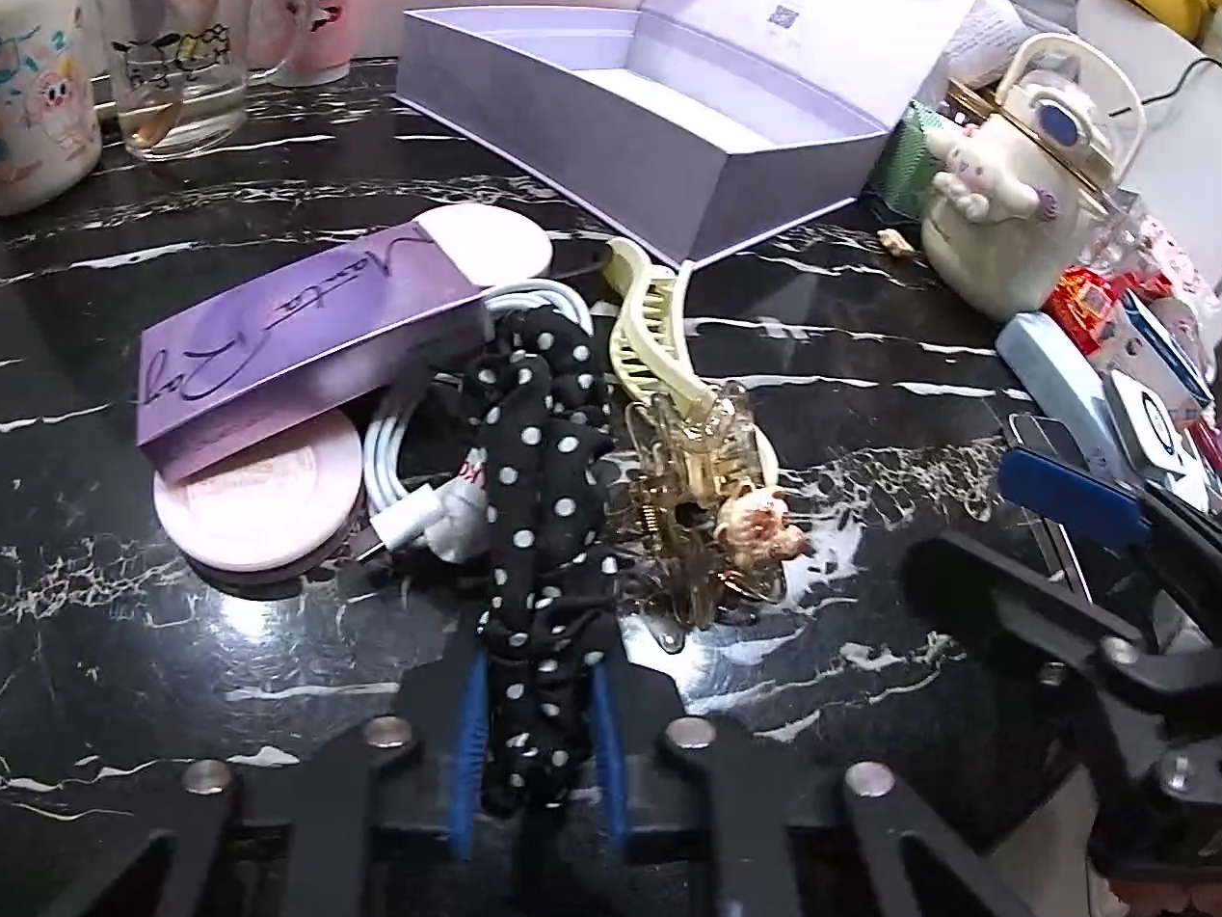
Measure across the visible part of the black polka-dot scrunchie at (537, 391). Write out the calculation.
Actual size: about 2.2 cm
Edges: (490, 563), (613, 557)
Size in pixels = sqrt((613 - 490)^2 + (563 - 557)^2) = 123 px
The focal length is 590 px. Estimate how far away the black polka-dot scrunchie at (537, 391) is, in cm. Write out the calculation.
Depth = focal length * actual size / size in pixels = 590 * 2.2 / 123 = 10.6 cm
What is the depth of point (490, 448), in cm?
11.1
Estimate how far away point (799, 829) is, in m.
0.061
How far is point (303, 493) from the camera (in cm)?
13.2
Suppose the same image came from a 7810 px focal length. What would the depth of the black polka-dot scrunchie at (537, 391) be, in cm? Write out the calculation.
Depth = focal length * actual size / size in pixels = 7810 * 2.2 / 123 = 139.7 cm
